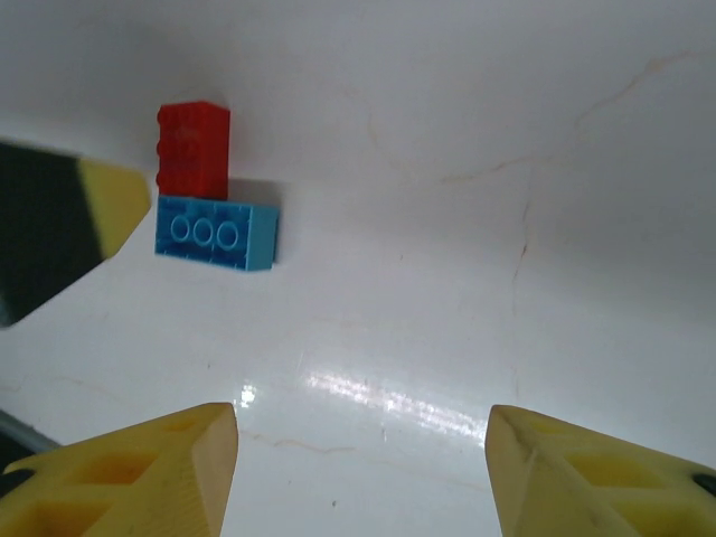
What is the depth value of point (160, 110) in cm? roughly 22.8 cm
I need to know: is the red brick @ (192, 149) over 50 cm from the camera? no
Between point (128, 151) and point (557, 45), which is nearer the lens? point (557, 45)
